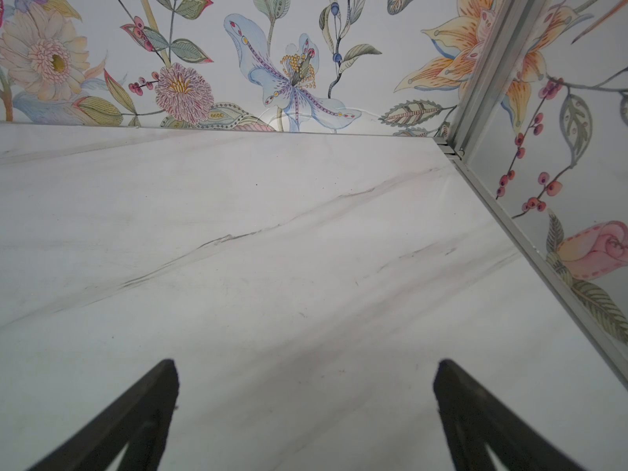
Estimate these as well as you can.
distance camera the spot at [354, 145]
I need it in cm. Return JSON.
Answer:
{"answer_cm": 39.6}
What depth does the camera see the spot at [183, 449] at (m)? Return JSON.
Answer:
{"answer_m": 0.148}
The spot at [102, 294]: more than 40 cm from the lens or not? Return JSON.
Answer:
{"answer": false}
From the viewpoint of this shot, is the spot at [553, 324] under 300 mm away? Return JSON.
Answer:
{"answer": true}
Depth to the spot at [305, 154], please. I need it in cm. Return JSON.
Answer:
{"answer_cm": 36.8}
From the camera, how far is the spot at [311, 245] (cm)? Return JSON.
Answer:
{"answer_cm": 25.6}
